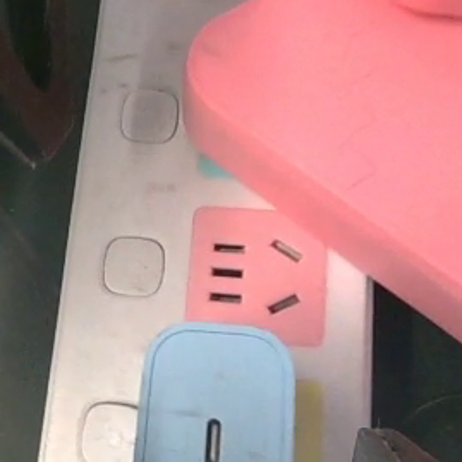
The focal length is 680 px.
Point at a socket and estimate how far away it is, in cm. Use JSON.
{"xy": [255, 265], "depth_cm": 16.7}
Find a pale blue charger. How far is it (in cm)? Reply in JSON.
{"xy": [217, 402], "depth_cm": 11.9}
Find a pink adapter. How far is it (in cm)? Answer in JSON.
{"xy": [401, 93], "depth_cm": 14.3}
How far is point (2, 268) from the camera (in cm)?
20.7
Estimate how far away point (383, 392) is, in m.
0.184
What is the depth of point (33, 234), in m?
0.208
